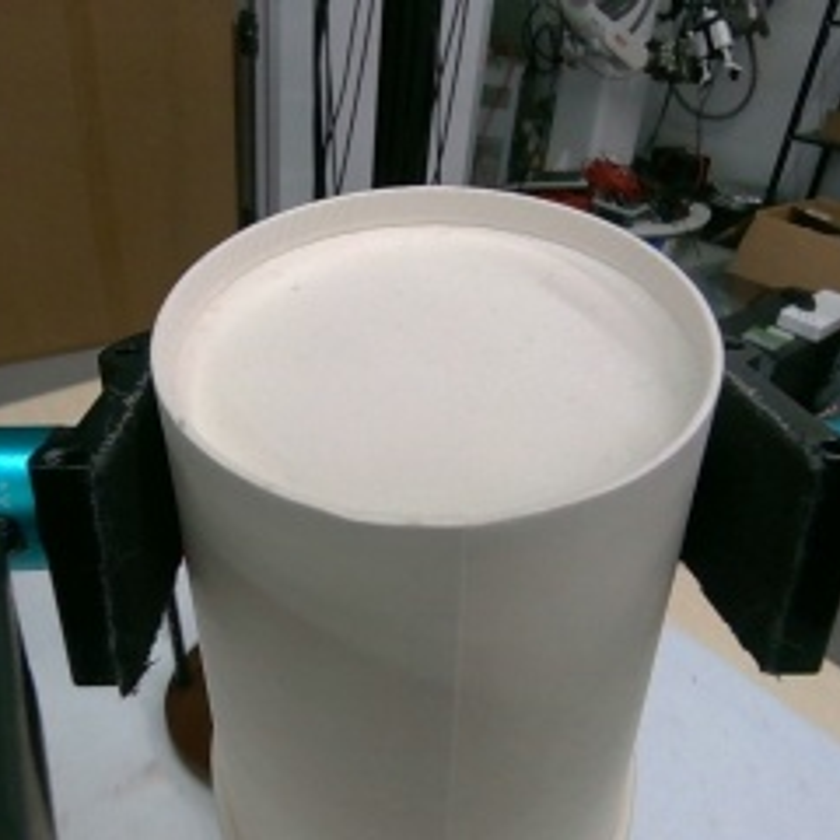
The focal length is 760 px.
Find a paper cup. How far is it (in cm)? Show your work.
Location: (439, 351)
Endpoints: (183, 514), (684, 514)
Apparent span = 684 - 183 = 501 px
True span ~ 5.0 cm
Distance from the camera = focal length * true span / apparent span = 760 * 5.0 / 501 = 7.6 cm
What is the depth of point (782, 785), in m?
0.376
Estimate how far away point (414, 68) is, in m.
1.312
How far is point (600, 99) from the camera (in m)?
3.030
